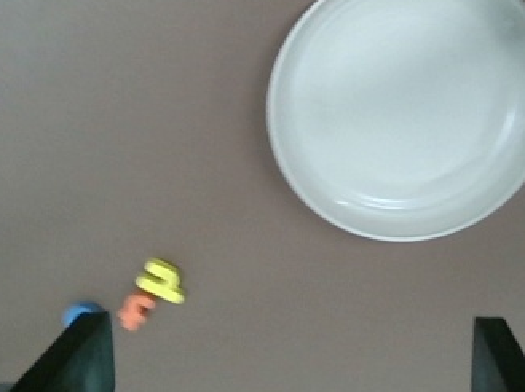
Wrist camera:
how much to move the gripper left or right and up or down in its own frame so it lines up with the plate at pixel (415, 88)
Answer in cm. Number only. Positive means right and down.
[6.7, -4.0]
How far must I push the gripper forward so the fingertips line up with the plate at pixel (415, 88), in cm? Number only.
27.7
